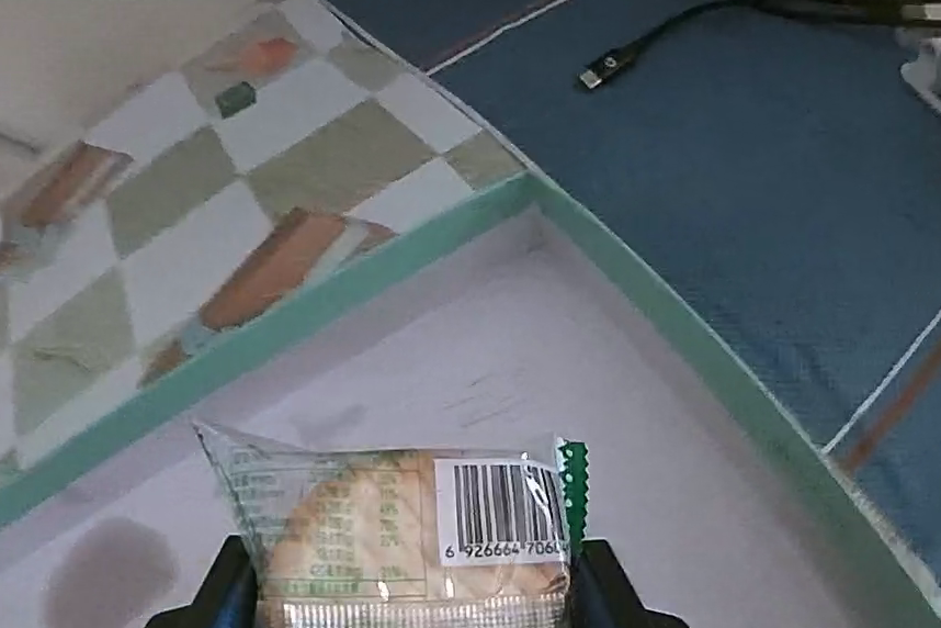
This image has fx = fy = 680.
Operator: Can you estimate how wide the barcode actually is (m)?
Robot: ~0.020 metres
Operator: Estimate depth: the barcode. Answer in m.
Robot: ~0.108 metres
